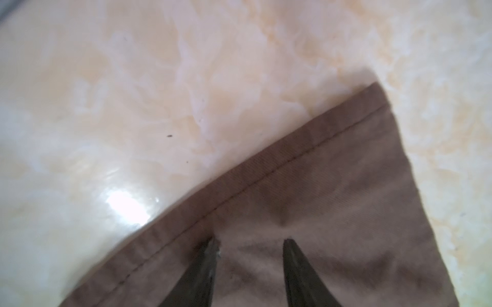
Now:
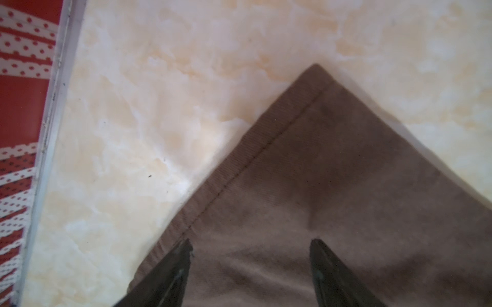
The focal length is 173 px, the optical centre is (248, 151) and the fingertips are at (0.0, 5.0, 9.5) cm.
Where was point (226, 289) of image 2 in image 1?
[231, 289]
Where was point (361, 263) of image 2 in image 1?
[355, 258]
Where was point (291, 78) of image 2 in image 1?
[353, 86]
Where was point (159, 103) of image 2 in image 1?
[220, 52]
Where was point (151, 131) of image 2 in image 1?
[196, 79]
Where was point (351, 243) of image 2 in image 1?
[354, 241]
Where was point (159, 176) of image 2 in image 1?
[184, 139]
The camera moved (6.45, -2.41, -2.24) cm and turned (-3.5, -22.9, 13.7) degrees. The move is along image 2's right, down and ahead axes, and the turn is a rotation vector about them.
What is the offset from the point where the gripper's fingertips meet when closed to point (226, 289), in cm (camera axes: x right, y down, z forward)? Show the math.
In image 1: (231, 289)
Lens distortion: small
Without the rotation = (231, 289) rotated by (3.5, 22.9, -13.7) degrees = (334, 274)
Parallax in x = 334 − 226 = 108 px
Pixels from centre = 334 − 248 = 86 px
Depth = (focal length × move right − pixels from centre × move ahead) / parallax = (173 × 6.45 − 86 × (-2.24)) / 108 = (1115.85 − (-192.64)) / 108 = 1308.49 / 108 = 12.1 cm
Right of the camera ≈ -1.5 cm
Down from the camera ≈ 9.1 cm
From the fingertips = (right, down, depth) − fingertips = (-1.5, 9.1, 12.1) − (0.0, 5.0, 9.5) = (-1.5, 4.1, 2.6) cm
Between the fingers? no
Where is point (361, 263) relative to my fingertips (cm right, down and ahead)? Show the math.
In image 1: (355, 258)
Lens distortion: small
Without the rotation = (355, 258) rotated by (3.5, 22.9, -13.7) degrees = (521, 242)
Parallax in x = 521 − 361 = 160 px
Pixels from centre = 521 − 248 = 273 px
Depth = (focal length × move right − pixels from centre × move ahead) / parallax = (173 × 6.45 − 273 × (-2.24)) / 160 = (1115.85 − (-611.52)) / 160 = 1727.37 / 160 = 10.8 cm
Right of the camera ≈ 7.1 cm
Down from the camera ≈ 6.6 cm
From the fingertips = (right, down, depth) − fingertips = (7.1, 6.6, 10.8) − (0.0, 5.0, 9.5) = (7.1, 1.6, 1.3) cm
Between the fingers? no
